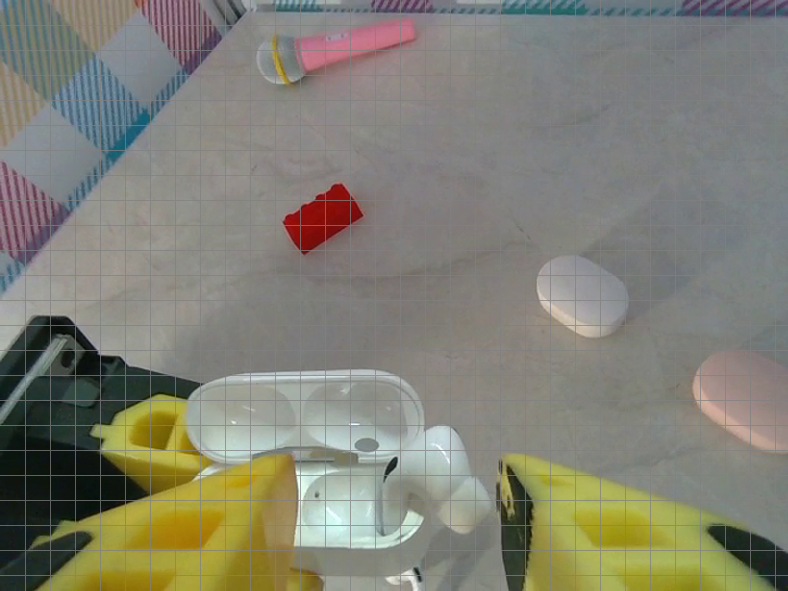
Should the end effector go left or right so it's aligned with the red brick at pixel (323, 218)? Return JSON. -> {"value": "left"}
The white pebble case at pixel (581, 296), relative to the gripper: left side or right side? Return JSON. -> {"value": "right"}
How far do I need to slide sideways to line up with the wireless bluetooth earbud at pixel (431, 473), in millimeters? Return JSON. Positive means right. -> {"right_mm": 8}
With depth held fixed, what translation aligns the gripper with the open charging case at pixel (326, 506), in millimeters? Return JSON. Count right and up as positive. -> {"right_mm": -16, "up_mm": -21}
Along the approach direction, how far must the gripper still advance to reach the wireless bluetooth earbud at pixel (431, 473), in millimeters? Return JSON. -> {"value_mm": 7}
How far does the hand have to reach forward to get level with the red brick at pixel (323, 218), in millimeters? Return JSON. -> {"value_mm": 334}
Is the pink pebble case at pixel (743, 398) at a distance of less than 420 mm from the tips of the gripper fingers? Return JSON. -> {"value": true}
